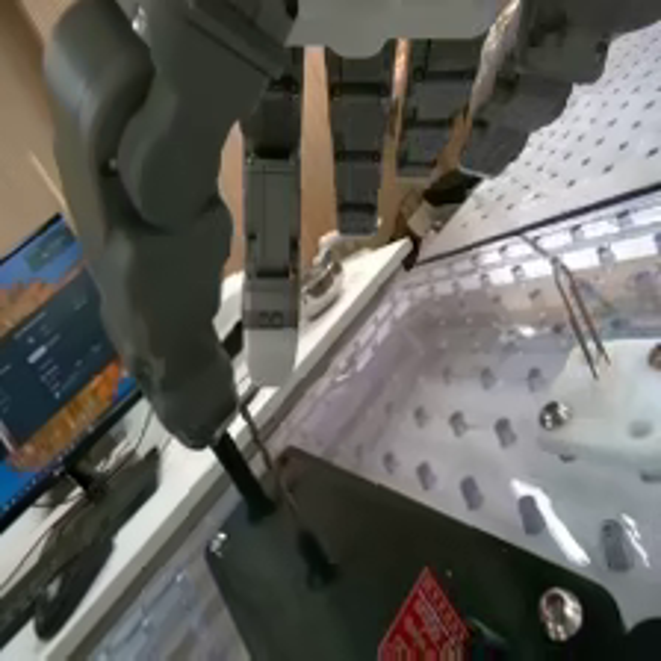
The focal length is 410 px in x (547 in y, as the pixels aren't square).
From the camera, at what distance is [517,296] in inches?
8.73

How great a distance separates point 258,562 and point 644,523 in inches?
5.79

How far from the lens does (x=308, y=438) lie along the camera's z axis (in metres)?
0.264

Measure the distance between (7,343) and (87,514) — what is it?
299 mm

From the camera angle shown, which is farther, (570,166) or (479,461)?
(570,166)

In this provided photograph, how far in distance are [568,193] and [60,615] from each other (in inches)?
24.84

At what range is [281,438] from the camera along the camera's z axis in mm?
291

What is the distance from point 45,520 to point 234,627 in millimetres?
1047

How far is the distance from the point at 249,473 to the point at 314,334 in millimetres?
468

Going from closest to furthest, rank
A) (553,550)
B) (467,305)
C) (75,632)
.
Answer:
(553,550), (467,305), (75,632)

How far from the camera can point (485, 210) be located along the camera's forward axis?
1.176 feet

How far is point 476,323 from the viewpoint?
229 millimetres

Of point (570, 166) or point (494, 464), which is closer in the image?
point (494, 464)

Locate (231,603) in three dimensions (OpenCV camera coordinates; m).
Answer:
(-0.045, 0.091, 0.176)

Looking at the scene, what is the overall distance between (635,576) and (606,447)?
0.029m

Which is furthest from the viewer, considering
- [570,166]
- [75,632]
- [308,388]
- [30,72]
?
[30,72]

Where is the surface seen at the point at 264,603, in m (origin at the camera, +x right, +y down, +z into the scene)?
(-0.028, 0.082, 0.160)

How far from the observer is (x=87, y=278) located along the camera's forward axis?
0.820 metres

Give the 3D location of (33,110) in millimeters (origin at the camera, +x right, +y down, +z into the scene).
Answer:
(-1693, -927, 2257)

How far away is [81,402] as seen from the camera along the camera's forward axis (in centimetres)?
80.3

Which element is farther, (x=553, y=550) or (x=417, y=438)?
(x=417, y=438)

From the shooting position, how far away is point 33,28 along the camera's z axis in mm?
2239

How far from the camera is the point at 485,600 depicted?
0.103 meters
